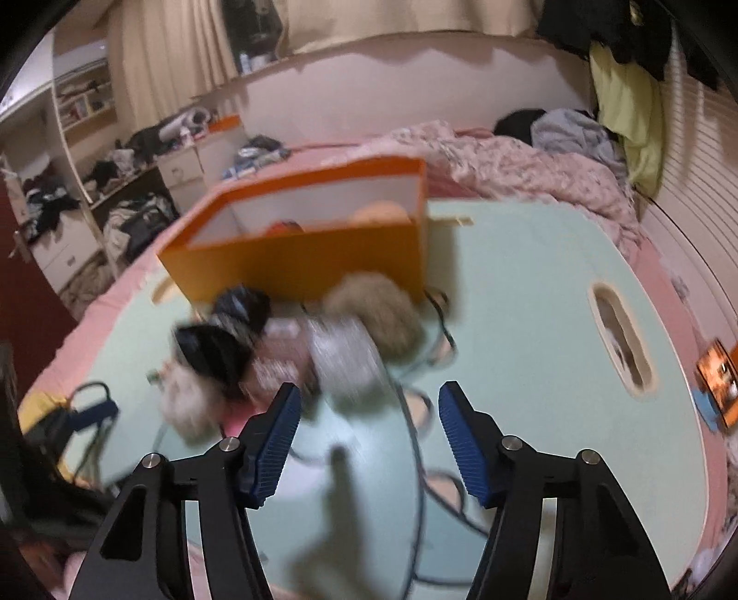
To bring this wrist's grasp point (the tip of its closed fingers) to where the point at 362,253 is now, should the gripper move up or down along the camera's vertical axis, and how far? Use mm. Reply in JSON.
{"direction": "up", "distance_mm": 73}

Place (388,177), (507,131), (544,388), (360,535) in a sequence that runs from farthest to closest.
(507,131), (388,177), (544,388), (360,535)

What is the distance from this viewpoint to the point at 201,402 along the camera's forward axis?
13.8 cm

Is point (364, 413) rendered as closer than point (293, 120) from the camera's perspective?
Yes

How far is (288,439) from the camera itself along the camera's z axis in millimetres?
93

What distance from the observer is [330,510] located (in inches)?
4.57

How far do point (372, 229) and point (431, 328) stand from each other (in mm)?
78

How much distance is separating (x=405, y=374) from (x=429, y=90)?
4.432ft

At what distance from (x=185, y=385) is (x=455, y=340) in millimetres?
174

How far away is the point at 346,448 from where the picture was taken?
14.1 centimetres

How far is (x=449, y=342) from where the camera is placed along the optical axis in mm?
182

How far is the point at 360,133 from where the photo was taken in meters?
1.24

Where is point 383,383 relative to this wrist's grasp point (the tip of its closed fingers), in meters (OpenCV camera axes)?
(0.006, 0.002, 0.023)

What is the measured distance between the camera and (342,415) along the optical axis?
155 millimetres

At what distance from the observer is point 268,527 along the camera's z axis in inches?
4.26

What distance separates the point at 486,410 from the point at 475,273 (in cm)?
12.0

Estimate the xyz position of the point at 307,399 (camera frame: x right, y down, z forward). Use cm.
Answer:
(-3.8, 5.2, 16.1)

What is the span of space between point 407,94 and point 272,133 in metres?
0.75

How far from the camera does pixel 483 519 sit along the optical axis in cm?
10.3

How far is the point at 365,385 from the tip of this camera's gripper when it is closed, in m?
0.02

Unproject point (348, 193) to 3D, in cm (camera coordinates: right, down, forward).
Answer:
(-2.2, -11.8, 26.8)

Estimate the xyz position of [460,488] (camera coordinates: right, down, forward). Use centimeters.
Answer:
(4.4, 8.7, 11.7)

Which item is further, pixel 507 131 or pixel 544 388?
pixel 507 131

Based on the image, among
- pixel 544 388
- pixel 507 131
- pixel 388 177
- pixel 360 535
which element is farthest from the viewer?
pixel 507 131

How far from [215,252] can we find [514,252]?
25.2 cm

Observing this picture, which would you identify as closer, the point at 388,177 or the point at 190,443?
the point at 190,443

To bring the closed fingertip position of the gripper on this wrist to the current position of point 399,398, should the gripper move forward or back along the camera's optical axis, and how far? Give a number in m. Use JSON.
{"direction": "forward", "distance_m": 0.030}
